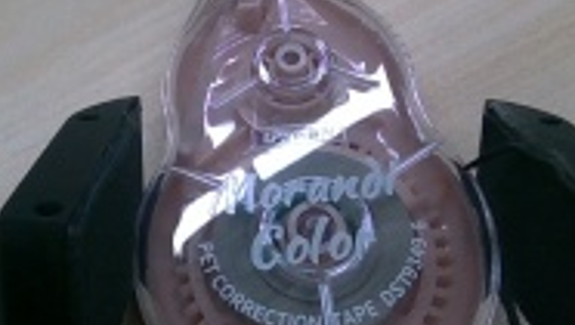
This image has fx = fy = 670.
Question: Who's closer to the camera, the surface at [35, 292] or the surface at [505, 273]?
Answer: the surface at [35, 292]

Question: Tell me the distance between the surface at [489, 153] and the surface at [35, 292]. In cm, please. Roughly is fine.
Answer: approximately 6 cm

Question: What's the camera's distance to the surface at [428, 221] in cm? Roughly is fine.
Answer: approximately 9 cm

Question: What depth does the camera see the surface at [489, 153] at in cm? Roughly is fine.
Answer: approximately 9 cm

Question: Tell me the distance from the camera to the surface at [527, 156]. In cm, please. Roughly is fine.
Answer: approximately 9 cm

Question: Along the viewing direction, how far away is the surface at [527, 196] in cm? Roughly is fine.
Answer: approximately 9 cm

